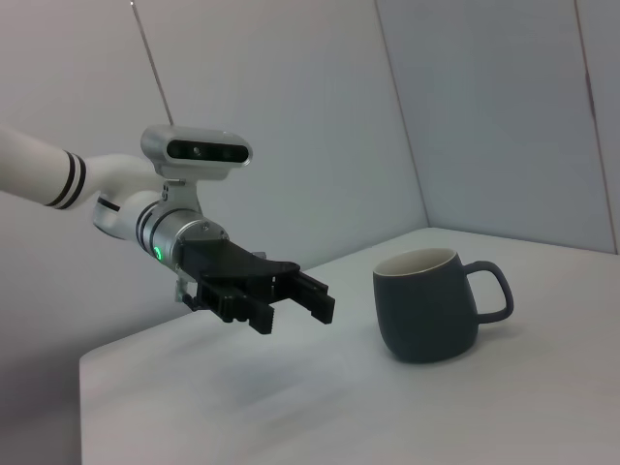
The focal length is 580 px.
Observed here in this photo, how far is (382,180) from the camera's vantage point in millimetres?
1003

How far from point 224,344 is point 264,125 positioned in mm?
367

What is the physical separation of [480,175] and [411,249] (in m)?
0.159

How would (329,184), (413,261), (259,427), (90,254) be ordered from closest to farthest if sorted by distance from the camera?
1. (259,427)
2. (413,261)
3. (90,254)
4. (329,184)

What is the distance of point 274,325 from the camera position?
739 millimetres

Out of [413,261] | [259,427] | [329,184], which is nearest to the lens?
[259,427]

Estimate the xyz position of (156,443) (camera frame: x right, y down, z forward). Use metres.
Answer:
(-0.142, 0.186, 0.524)

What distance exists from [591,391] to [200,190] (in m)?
0.630

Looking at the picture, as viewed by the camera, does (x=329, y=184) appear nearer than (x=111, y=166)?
No

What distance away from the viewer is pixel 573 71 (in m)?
0.646

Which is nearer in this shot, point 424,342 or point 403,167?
point 424,342

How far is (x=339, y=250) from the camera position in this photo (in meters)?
0.992

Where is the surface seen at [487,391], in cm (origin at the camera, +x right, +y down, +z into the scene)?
(13.5, 12.4, 46.5)

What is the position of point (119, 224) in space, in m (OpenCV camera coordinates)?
(-0.197, -0.010, 0.589)

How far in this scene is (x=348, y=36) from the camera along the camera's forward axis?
0.950 m

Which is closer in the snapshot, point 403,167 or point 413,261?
point 413,261

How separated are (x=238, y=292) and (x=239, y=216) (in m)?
0.484

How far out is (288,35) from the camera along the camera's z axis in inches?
36.07

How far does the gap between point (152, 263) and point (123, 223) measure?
12.09 inches

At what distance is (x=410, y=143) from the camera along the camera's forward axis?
3.293ft

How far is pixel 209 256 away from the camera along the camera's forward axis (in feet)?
1.633

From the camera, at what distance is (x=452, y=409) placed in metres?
0.453

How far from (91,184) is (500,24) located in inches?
20.14
